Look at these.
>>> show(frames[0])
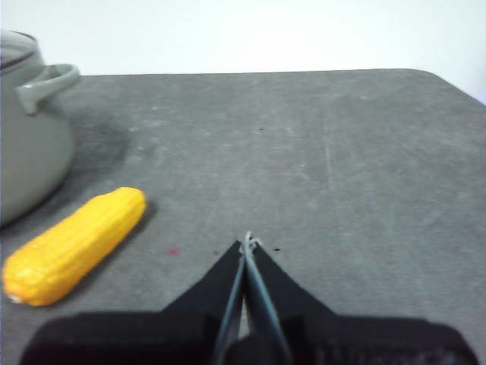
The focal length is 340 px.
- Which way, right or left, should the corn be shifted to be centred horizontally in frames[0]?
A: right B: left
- A
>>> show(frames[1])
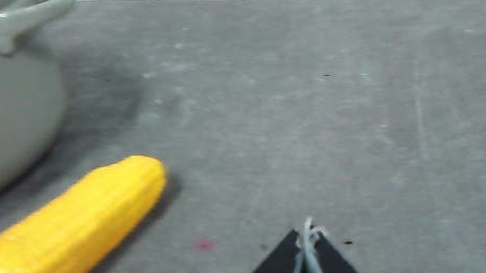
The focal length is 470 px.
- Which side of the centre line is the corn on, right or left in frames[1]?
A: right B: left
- B
